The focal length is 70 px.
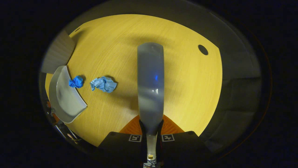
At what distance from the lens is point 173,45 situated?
0.180 meters

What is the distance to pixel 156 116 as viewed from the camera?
98 mm

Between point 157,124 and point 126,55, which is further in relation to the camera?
point 126,55

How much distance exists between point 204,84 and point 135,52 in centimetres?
26.5

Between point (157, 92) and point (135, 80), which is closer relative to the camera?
point (157, 92)

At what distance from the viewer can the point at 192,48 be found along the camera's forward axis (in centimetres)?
19.0

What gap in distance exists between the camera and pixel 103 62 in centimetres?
15.5

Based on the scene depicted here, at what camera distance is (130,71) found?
166 mm

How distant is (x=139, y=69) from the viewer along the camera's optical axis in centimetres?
9.0

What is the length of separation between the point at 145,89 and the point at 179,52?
0.196m

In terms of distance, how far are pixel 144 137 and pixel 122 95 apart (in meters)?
0.126

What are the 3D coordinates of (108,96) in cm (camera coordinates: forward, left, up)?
(15.9, 10.5, -2.1)

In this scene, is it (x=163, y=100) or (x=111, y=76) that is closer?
(x=163, y=100)

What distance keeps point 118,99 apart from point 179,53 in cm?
23.5

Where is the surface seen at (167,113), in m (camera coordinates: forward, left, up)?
(0.180, -0.049, -0.075)

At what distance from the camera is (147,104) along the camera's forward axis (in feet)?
0.306

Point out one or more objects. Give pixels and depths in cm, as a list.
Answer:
- broom (150, 81): 8.8 cm

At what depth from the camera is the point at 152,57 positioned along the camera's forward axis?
3.24 inches
